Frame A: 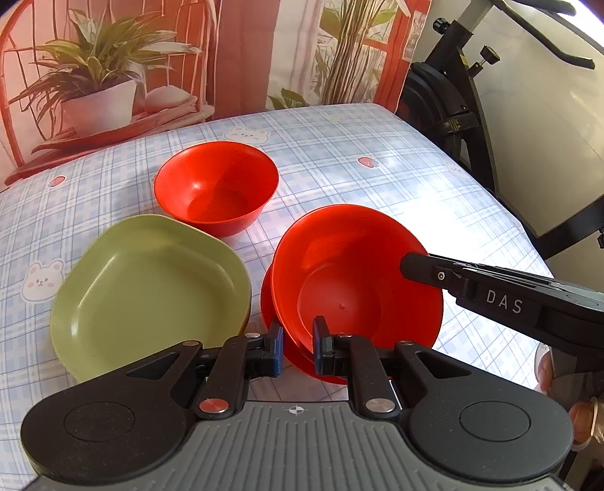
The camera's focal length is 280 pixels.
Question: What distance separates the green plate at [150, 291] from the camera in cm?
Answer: 20.7 cm

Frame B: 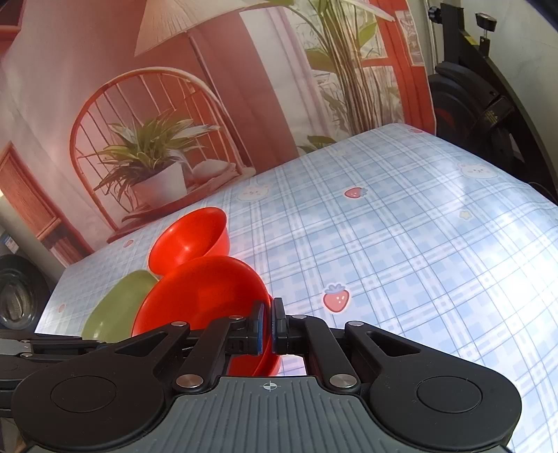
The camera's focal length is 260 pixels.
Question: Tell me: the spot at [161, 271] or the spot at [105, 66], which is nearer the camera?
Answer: the spot at [161, 271]

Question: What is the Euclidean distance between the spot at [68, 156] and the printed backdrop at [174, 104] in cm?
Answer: 31.4 cm

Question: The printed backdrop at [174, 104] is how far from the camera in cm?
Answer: 47.5 cm

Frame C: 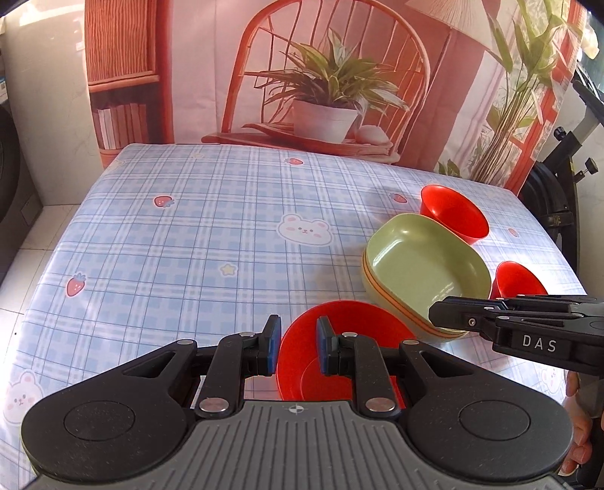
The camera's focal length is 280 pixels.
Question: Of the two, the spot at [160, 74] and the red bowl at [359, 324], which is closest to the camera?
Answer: the red bowl at [359, 324]

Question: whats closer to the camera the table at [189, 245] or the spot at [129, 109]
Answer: the table at [189, 245]

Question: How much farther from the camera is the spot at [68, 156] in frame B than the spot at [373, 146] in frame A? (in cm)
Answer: 10.1 cm

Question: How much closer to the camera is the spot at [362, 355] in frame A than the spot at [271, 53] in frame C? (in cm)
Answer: 32.1 cm

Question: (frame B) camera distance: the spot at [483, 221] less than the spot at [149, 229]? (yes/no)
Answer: yes

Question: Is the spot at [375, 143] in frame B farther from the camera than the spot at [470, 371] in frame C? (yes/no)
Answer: yes

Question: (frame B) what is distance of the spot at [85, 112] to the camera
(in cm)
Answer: 43.2 cm

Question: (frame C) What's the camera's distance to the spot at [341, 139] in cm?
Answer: 55.4 cm

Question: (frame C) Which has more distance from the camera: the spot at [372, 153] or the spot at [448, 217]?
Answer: the spot at [372, 153]

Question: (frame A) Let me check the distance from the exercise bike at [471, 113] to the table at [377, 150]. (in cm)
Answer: 41.3 cm

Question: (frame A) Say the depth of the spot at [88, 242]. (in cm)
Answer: 22.6 cm

